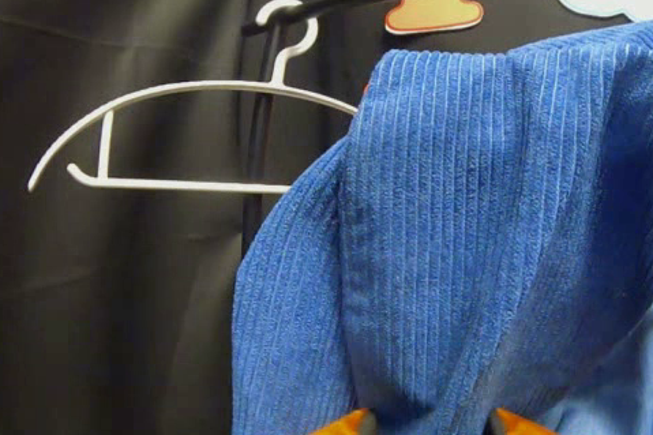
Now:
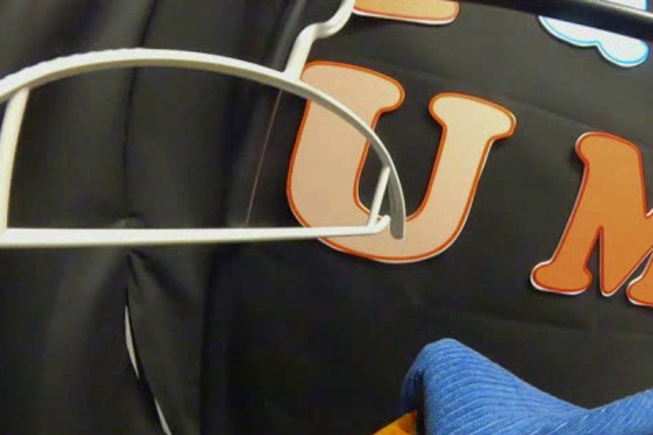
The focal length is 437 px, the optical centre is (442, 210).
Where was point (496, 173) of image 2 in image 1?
hidden
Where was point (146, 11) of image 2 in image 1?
[234, 65]
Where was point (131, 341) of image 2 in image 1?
hidden
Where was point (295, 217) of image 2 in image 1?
hidden
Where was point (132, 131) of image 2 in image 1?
[241, 159]
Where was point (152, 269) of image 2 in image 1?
hidden
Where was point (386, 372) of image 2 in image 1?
hidden
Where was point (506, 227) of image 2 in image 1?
hidden
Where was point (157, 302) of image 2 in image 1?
hidden
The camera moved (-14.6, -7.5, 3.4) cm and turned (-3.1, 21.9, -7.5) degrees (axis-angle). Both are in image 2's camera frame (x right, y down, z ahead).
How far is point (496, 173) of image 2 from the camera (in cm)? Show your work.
Same point in image 1: hidden, so can't triangulate
Depth by eye ≈ 63.3 cm
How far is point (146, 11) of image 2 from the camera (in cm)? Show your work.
Same point in image 1: (234, 65)
Lens distortion: too large to triangulate
Depth by eye ≈ 46.2 cm
